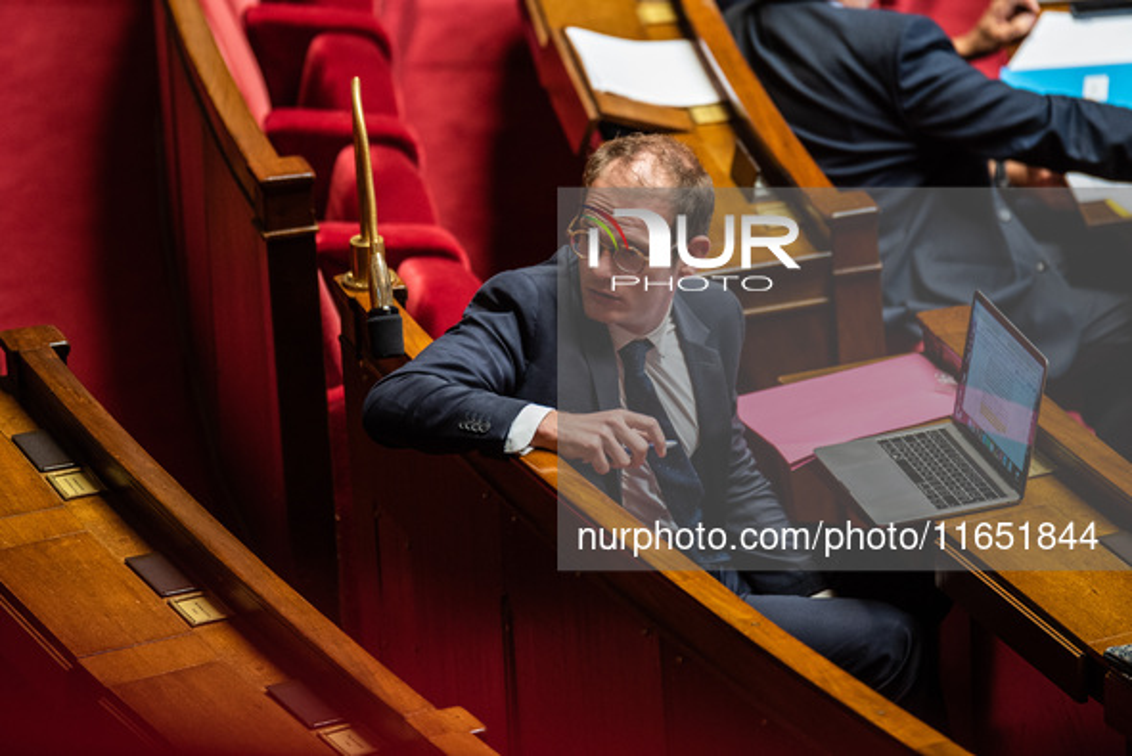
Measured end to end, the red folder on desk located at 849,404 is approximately 1 ft.
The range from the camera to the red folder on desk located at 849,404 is 11 ft.
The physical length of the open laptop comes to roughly 1 ft.
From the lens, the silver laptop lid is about 10 ft away.
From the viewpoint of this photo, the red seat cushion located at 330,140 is 13 ft away.
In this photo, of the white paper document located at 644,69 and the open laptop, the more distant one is the white paper document.
